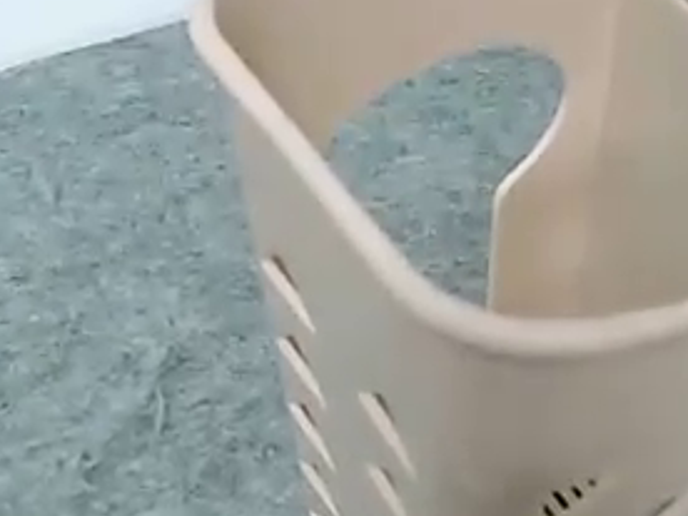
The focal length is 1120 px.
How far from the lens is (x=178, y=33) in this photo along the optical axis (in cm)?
40.1

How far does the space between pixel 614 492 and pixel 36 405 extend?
203 millimetres

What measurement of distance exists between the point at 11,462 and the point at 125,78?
0.499 feet

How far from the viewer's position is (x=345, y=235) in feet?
0.354

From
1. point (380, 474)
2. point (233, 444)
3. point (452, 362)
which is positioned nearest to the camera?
point (452, 362)

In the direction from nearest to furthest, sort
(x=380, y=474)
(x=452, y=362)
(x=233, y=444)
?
1. (x=452, y=362)
2. (x=380, y=474)
3. (x=233, y=444)

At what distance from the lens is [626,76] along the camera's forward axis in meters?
0.178

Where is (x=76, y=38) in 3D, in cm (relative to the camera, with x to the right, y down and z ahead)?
(-9.4, -7.6, 41.4)

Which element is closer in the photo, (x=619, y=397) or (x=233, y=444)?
(x=619, y=397)

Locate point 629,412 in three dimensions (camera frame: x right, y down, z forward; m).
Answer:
(0.028, 0.015, 0.109)

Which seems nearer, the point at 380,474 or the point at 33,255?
the point at 380,474

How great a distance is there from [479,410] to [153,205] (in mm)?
245

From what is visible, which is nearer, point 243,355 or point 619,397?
point 619,397

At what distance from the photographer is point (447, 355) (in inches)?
4.01

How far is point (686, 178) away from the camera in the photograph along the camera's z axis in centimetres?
17.5

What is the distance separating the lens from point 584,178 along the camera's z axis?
0.634 feet

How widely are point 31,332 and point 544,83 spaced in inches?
6.78

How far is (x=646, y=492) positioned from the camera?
0.411 ft

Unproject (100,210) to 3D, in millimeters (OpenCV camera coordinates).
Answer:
(-72, -13, 341)

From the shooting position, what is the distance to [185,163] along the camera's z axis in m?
0.353

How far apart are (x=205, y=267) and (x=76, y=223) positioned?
4.5cm

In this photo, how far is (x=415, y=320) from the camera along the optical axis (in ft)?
0.331
